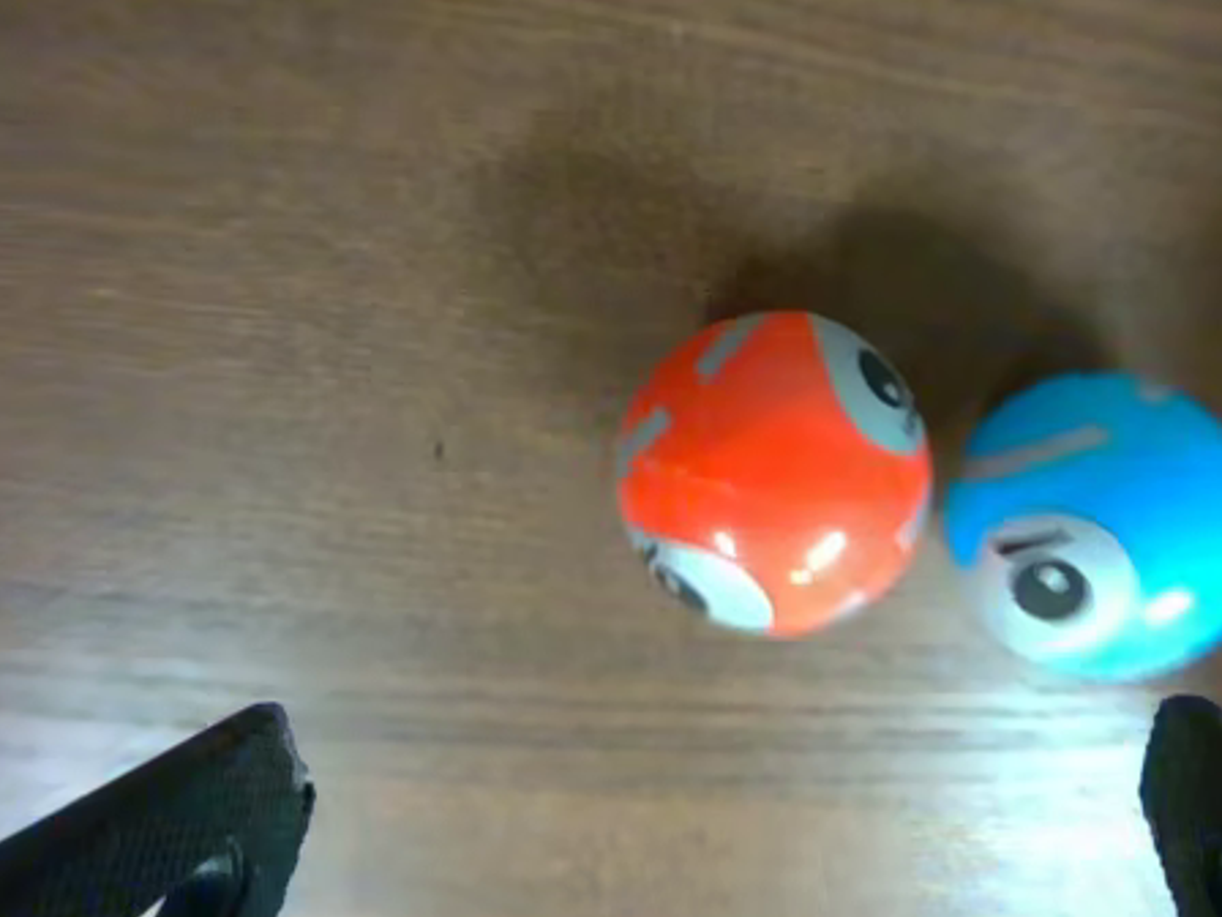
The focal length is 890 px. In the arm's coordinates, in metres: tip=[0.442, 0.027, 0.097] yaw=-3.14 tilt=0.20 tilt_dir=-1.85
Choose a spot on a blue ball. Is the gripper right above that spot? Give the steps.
Blue ball: pixel (1111, 522)
Going straight down, the gripper lands at: (711, 555)
Gap right in the image ≈ 0.068 m
Gap up in the image ≈ 0.004 m
Image right, in the arm's axes = (cos(yaw), sin(yaw)) = (cos(-3.14), sin(-3.14)) = (-1.000, -0.002)
Image up, in the arm's axes = (-sin(yaw), cos(yaw)) = (0.002, -1.000)
Move = gap right × image right + gap up × image up = 0.068 × (-1.000, -0.002) + 0.004 × (0.002, -1.000) = (-0.068, -0.004) m
Target = tip + move = (0.442, 0.027) + (-0.068, -0.004) = (0.374, 0.023) m
Length of the move = √((-0.068)² + (-0.004)²) = 0.068 m
Lined up (within 0.02 m)? 0.068 ≥ 0.02, so no
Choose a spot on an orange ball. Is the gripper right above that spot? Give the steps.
Orange ball: pixel (773, 476)
Going straight down, the gripper lands at: (711, 555)
Gap right in the image ≈ 0.010 m
Gap up in the image ≈ 0.013 m
Image right, in the arm's axes = (cos(yaw), sin(yaw)) = (cos(-3.14), sin(-3.14)) = (-1.000, -0.002)
Image up, in the arm's axes = (-sin(yaw), cos(yaw)) = (0.002, -1.000)
Move = gap right × image right + gap up × image up = 0.010 × (-1.000, -0.002) + 0.013 × (0.002, -1.000) = (-0.010, -0.013) m
Target = tip + move = (0.442, 0.027) + (-0.010, -0.013) = (0.432, 0.014) m
Length of the move = √((-0.010)² + (-0.013)²) = 0.016 m
Lined up (within 0.02 m)? 0.016 < 0.02, so yes
